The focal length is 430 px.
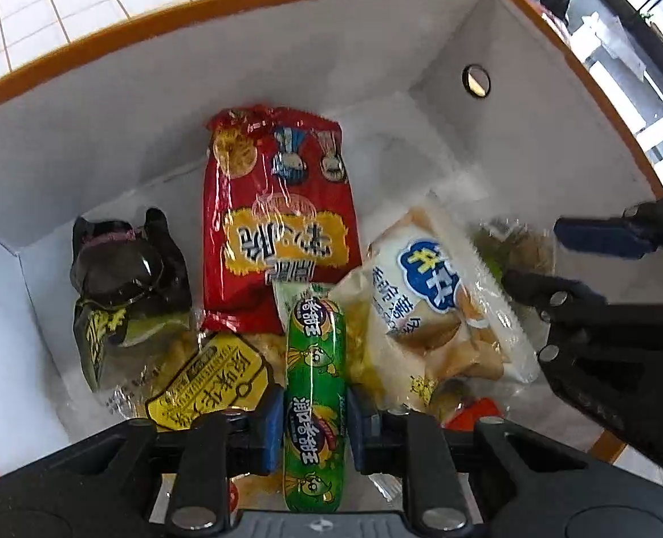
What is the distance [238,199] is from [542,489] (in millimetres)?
164

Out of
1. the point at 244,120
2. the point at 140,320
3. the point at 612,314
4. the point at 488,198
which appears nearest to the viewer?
the point at 612,314

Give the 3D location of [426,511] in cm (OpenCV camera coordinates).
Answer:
(1.6, 3.9, 6.0)

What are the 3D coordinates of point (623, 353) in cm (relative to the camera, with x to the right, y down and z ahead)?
(8.6, 2.3, 10.2)

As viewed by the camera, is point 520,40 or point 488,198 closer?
point 520,40

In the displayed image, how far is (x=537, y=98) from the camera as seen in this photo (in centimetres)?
21.2

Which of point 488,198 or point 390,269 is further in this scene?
point 488,198

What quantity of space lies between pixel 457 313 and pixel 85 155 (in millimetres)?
171

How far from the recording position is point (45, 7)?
0.242 meters

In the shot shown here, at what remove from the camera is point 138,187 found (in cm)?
21.0

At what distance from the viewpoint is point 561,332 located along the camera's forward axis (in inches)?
5.28

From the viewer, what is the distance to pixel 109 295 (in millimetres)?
169

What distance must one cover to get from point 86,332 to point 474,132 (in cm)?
25.8

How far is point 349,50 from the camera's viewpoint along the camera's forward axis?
0.200 meters

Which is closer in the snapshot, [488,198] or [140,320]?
[140,320]

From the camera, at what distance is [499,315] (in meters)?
0.165

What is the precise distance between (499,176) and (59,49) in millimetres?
259

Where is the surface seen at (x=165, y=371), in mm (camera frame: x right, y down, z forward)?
(-70, 43, 166)

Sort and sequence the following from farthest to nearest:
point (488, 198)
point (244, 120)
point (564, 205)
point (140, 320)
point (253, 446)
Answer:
point (488, 198), point (564, 205), point (244, 120), point (140, 320), point (253, 446)

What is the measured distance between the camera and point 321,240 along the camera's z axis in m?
0.201

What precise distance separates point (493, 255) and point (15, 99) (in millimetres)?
216

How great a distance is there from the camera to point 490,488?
7.7 cm

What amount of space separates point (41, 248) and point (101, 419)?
0.096 metres
